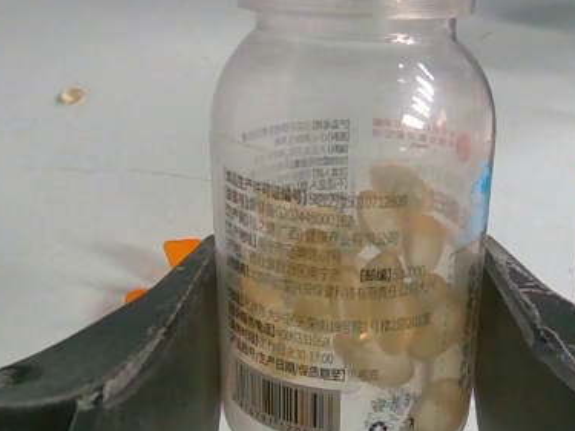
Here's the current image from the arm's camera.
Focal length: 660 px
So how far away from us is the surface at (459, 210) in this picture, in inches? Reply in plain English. I'd estimate 4 in.
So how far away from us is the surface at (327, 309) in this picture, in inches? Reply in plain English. I'd estimate 4 in.
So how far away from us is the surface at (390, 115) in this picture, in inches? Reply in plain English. I'd estimate 4 in.
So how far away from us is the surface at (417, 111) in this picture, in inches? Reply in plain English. I'd estimate 4 in.
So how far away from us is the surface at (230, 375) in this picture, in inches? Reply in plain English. I'd estimate 5 in.
